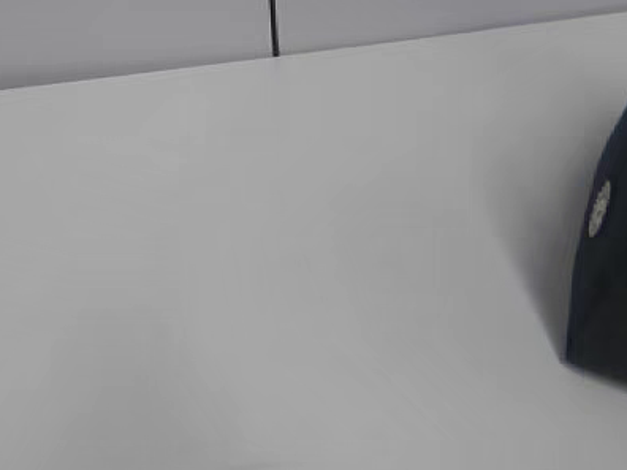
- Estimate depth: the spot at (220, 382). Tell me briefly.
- Looks like 16.1 inches.
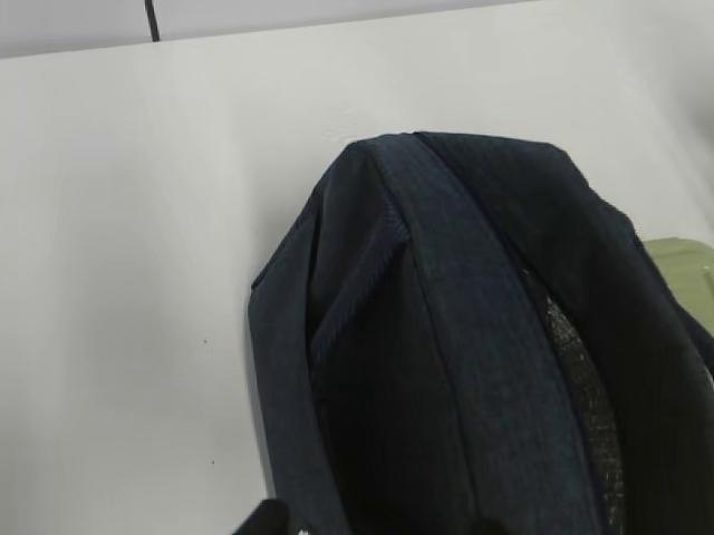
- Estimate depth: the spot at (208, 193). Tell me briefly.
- Looks like 15.2 inches.
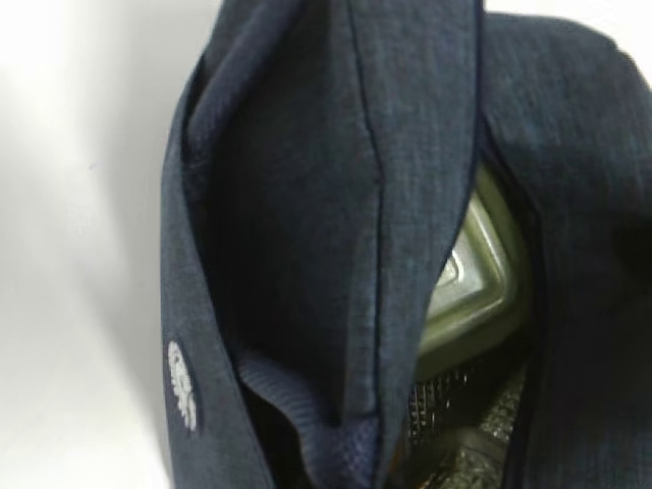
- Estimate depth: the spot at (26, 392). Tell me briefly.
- Looks like 9.6 inches.
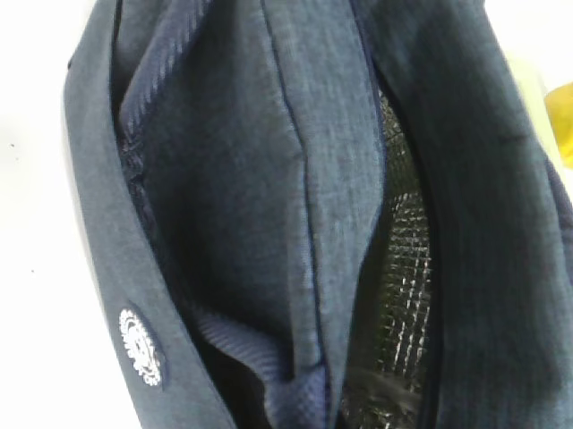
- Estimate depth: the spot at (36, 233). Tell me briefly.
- Looks like 9.8 inches.
